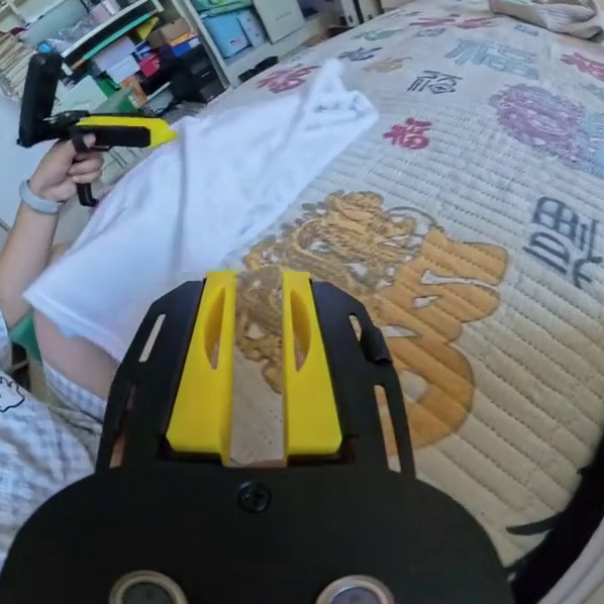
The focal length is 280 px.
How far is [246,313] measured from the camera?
0.23 m

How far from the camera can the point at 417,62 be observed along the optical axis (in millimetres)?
344

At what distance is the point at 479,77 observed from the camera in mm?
288

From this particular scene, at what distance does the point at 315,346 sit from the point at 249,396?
0.446ft

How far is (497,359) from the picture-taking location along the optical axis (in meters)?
0.16

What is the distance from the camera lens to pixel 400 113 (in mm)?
294

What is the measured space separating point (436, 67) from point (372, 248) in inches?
14.37

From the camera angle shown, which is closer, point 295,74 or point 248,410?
point 248,410

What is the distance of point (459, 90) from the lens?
28.4 centimetres

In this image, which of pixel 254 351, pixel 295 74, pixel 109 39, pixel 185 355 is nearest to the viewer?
pixel 185 355

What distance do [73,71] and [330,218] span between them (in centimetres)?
248.4

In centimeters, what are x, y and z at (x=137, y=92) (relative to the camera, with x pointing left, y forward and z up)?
(134.6, 171.6, 178.4)

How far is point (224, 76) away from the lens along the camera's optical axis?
71.88 inches

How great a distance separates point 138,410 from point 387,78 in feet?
1.61

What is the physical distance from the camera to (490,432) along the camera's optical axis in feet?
0.48

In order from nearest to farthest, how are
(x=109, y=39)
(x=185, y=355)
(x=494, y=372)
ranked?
(x=185, y=355), (x=494, y=372), (x=109, y=39)

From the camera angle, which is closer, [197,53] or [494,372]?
[494,372]

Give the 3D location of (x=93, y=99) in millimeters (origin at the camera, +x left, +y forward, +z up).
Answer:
(1500, 1368, 1495)

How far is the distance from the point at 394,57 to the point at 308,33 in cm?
266.7

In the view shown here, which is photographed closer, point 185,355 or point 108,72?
point 185,355

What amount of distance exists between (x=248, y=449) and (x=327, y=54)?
2.254 feet

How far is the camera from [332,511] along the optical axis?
46 millimetres

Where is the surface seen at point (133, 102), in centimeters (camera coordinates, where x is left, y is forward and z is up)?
(138.6, 174.3, 169.8)
